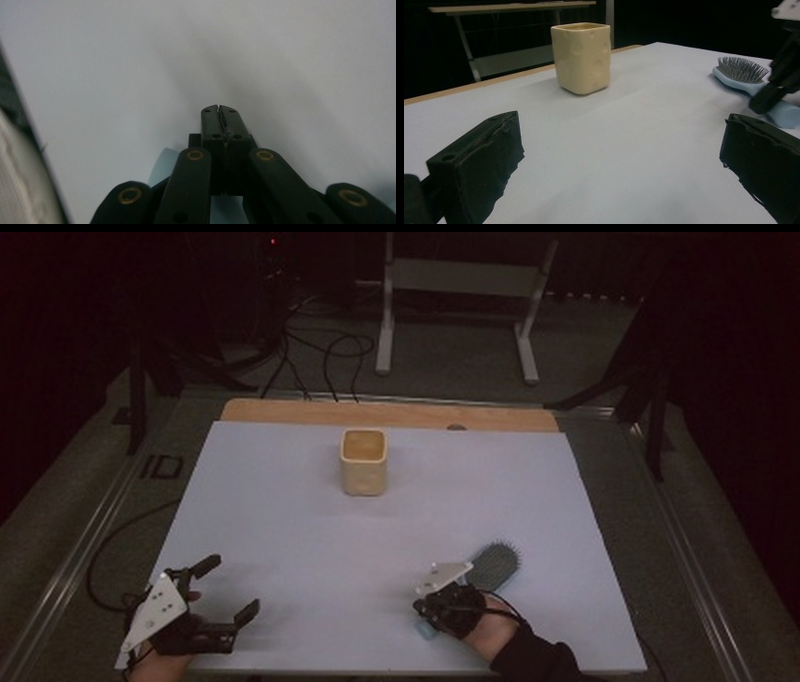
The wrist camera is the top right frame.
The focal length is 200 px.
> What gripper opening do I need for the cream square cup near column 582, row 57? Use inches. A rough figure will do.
4 in
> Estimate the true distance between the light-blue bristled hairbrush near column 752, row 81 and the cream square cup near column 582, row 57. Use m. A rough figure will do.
0.31 m
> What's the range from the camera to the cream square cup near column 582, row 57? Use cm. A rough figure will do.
33 cm
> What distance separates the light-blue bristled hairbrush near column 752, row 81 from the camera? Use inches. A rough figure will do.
15 in
